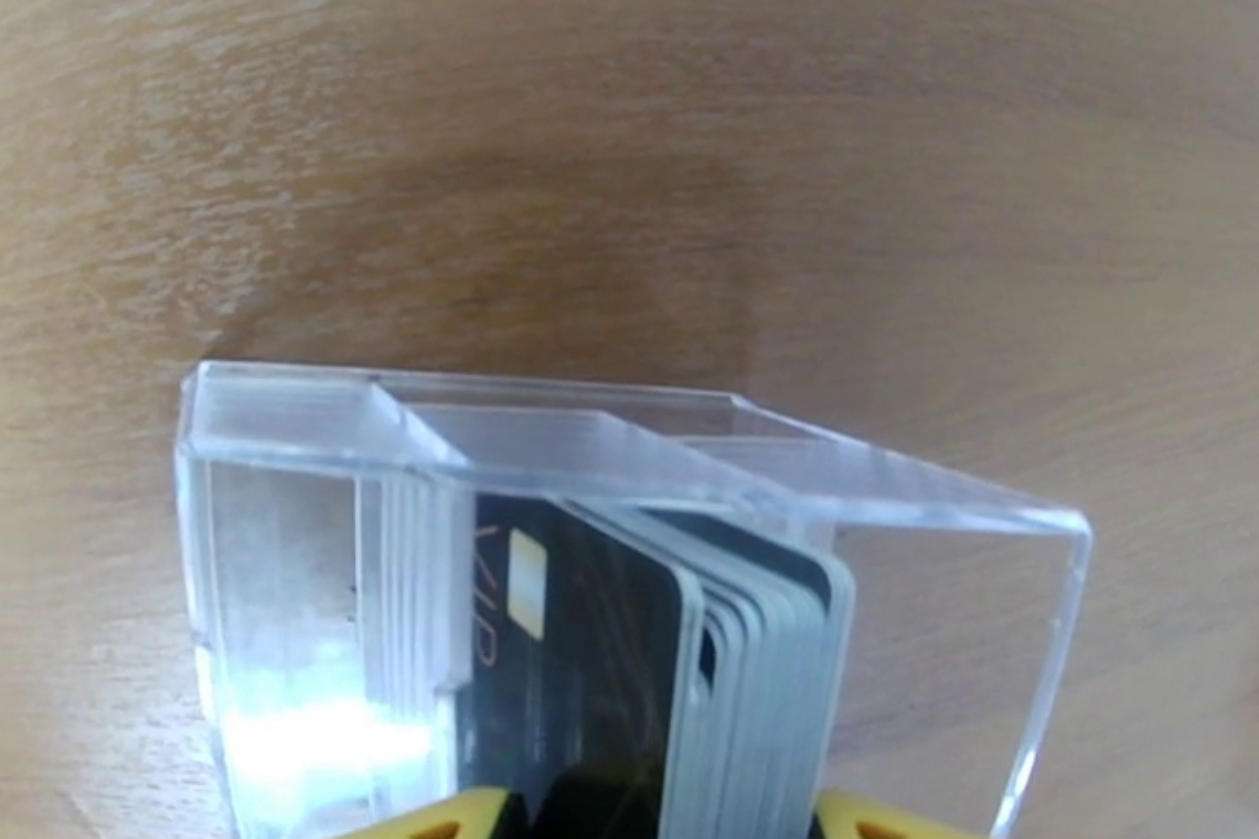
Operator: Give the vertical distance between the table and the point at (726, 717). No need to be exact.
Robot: It's 6 centimeters up.
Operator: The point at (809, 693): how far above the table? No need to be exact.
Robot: It's 6 centimeters up.
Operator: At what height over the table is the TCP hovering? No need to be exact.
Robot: I'd estimate 5 centimeters.
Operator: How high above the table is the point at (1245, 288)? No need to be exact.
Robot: Its height is 0 centimeters.
